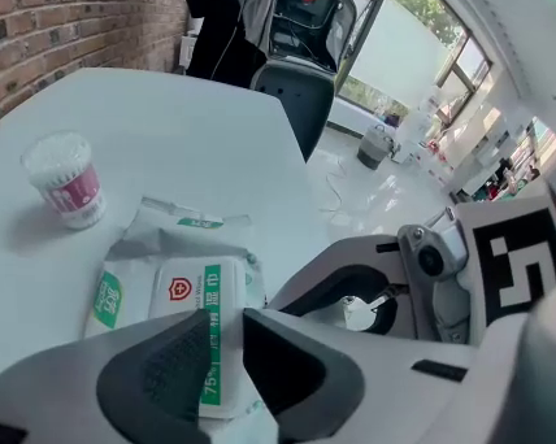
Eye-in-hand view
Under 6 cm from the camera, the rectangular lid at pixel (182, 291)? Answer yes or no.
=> No
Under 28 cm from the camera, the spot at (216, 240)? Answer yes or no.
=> Yes
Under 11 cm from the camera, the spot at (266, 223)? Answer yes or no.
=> No
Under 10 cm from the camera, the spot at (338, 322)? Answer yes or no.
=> No
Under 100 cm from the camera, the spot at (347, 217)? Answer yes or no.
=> No
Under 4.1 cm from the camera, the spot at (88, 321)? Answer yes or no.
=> No
